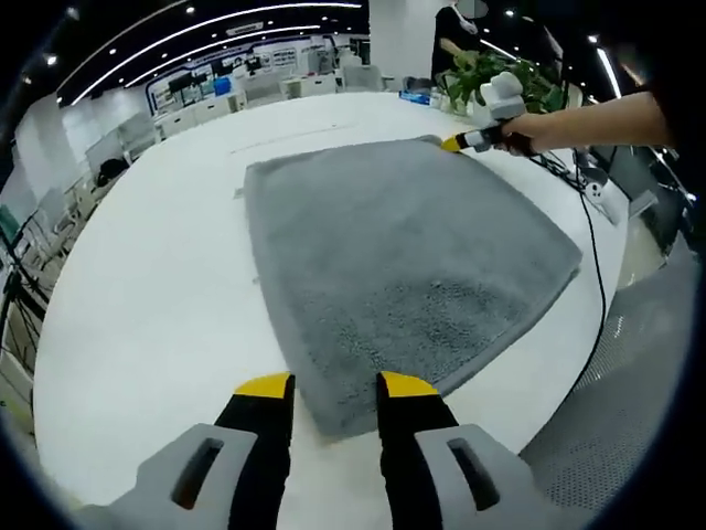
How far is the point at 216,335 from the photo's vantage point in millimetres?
156

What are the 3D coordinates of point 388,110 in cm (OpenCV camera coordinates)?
(13.3, -48.1, 58.9)

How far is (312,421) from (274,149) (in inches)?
16.64

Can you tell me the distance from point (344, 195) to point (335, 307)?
5.82 inches

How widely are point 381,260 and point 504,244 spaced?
14.2 cm

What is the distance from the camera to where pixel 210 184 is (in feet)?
1.022

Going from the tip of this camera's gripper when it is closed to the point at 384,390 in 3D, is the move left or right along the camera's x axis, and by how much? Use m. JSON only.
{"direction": "right", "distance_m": 0.020}

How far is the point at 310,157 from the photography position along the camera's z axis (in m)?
0.340

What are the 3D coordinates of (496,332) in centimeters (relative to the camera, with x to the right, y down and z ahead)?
(11.7, 5.0, 14.8)

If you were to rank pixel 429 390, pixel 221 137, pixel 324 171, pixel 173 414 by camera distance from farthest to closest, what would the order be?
1. pixel 221 137
2. pixel 324 171
3. pixel 173 414
4. pixel 429 390

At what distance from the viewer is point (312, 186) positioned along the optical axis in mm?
282

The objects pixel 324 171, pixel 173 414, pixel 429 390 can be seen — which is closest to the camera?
pixel 429 390

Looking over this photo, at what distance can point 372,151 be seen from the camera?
1.152 feet

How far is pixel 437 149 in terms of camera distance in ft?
1.199

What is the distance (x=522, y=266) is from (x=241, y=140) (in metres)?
0.577

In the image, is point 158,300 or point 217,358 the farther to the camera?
point 158,300

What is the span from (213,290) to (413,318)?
0.167 metres

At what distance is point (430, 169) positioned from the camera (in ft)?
1.020

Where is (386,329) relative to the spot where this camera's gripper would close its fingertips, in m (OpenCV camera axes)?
(0.031, -0.008, 0.032)

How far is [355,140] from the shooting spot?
0.391 m

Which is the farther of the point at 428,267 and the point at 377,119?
the point at 377,119

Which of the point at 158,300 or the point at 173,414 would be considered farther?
the point at 158,300

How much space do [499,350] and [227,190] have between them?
365 millimetres

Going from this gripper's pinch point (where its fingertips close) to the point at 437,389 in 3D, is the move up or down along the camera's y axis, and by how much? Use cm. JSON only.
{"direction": "down", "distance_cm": 2.7}

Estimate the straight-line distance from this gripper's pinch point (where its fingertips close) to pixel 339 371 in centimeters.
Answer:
2.1

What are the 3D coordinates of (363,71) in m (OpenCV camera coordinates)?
(0.212, -2.303, 2.007)

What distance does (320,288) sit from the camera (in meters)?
0.181
